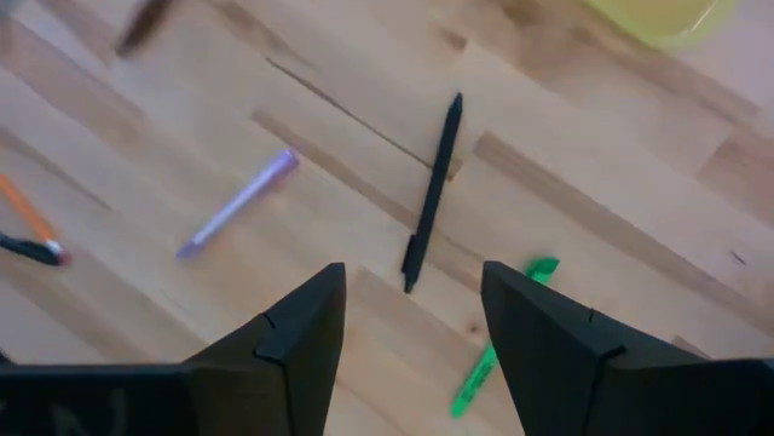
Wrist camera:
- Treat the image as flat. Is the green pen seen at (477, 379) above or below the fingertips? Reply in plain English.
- In the image, the green pen seen at (477, 379) is below the fingertips.
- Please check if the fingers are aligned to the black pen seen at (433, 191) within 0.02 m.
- no
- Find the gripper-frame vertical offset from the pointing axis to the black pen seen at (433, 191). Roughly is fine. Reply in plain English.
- In the end effector's frame, the vertical correction needed to align with the black pen seen at (433, 191) is 0.03 m down.
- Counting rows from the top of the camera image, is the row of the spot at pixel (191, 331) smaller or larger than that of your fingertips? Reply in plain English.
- The row number is larger for the spot at pixel (191, 331).
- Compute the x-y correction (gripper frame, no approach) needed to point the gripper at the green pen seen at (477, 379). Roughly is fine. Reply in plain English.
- You point straight at the green pen seen at (477, 379) after moving 0.06 m right and 0.16 m down.
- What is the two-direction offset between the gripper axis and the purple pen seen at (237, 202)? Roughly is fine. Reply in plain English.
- To center the purple pen seen at (237, 202) on the tool axis, the gripper moves 0.13 m left and 0.04 m down.
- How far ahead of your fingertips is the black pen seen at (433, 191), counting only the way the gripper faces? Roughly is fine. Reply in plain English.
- The black pen seen at (433, 191) lies ahead of the gripper tips, along the gripper axis, by 0.17 m.
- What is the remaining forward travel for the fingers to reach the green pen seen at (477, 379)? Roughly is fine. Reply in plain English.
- Looking down the gripper's axis, the fingertips are behind the green pen seen at (477, 379) by 0.13 m.
